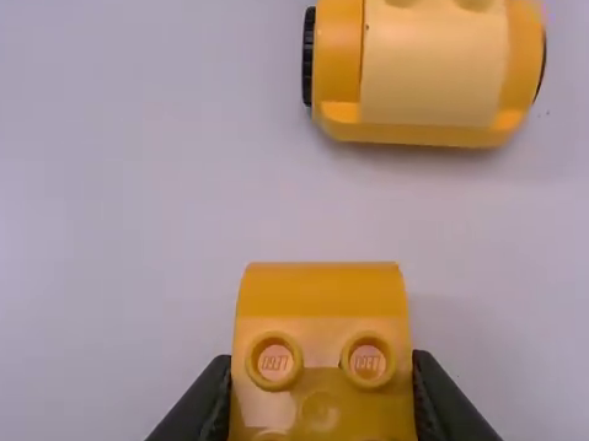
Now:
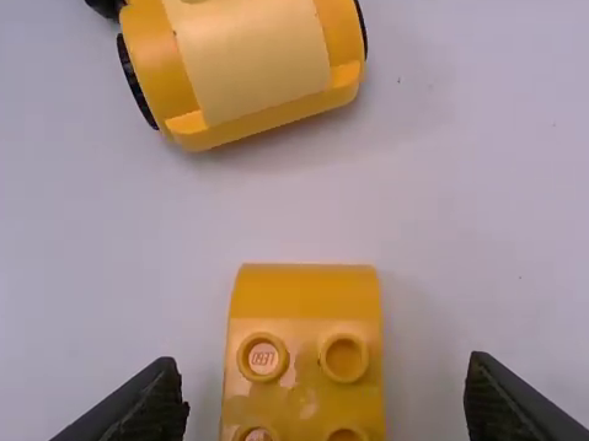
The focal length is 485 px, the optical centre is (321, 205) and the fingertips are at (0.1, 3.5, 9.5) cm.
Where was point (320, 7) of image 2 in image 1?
[510, 50]
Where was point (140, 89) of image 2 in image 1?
[312, 64]
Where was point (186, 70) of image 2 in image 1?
[362, 64]
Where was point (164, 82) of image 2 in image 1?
[336, 67]
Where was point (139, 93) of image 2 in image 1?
[308, 67]
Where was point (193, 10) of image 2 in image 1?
[391, 12]
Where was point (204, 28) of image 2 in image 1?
[396, 32]
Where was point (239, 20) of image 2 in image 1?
[431, 36]
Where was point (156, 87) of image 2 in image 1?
[327, 69]
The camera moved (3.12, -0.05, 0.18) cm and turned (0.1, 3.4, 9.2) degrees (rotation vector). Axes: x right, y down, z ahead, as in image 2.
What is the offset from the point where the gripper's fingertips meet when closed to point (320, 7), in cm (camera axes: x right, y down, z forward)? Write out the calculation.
Match in image 1: (510, 50)
Lens distortion: small
With the camera's turn undone = (510, 50) rotated by (-0.1, -3.4, -9.2) degrees = (451, 29)
Disparity in x = 451 - 320 = 131 px
Pixels from centre = 451 - 321 = 130 px
Depth = (focal length * move right - pixels from centre * move ahead) / disparity = (485 * 3.12 - 130 * 0.18) / 131 = (1513.2 - 23.4) / 131 = 1489.8 / 131 = 11.4 cm
Right of the camera = (x - centre x) * depth / focal length = (320 - 321) * 11.4 / 485 = 0.0 cm
Down from the camera = (y - centre y) * depth / focal length = (7 - 205) * 11.4 / 485 = -4.7 cm
Offset = (right, down, depth) - fingertips = (0.0, -4.7, 11.4) - (0.1, 3.5, 9.5) = (-0.1, -8.2, 1.9) cm
If I closed now, would that point be between the fingertips? no
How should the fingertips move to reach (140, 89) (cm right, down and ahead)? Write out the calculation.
Match in image 1: (312, 64)
Lens distortion: small
With the camera's turn undone = (312, 64) rotated by (-0.1, -3.4, -9.2) degrees = (261, 70)
Disparity in x = 261 - 140 = 121 px
Pixels from centre = 261 - 321 = -60 px
Depth = (focal length * move right - pixels from centre * move ahead) / disparity = (485 * 3.12 - (-60) * 0.18) / 121 = (1513.2 - (-10.8)) / 121 = 1524 / 121 = 12.6 cm
Right of the camera = (x - centre x) * depth / focal length = (140 - 321) * 12.6 / 485 = -4.7 cm
Down from the camera = (y - centre y) * depth / focal length = (89 - 205) * 12.6 / 485 = -3.0 cm
Offset = (right, down, depth) - fingertips = (-4.7, -3.0, 12.6) - (0.1, 3.5, 9.5) = (-4.8, -6.5, 3.1) cm
If I closed now, would that point be between the fingertips? no
